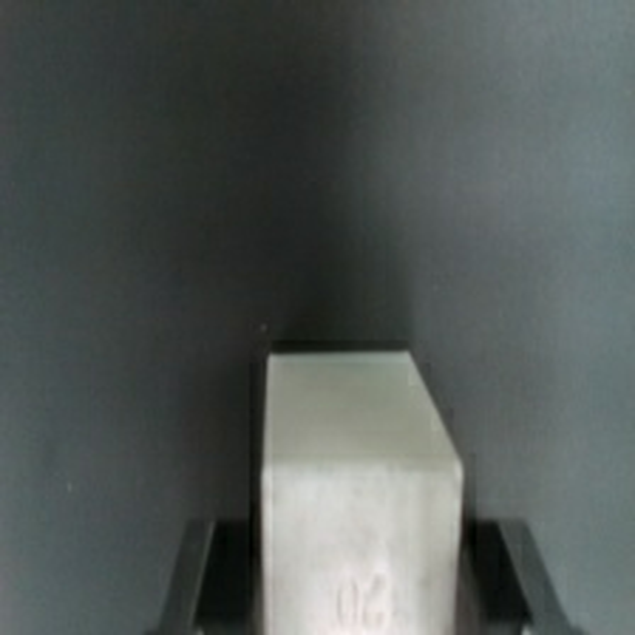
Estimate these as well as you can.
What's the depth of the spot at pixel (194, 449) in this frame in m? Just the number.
0.112

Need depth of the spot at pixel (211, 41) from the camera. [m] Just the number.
0.099

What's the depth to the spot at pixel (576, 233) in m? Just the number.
0.112

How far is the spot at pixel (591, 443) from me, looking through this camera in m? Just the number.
0.120

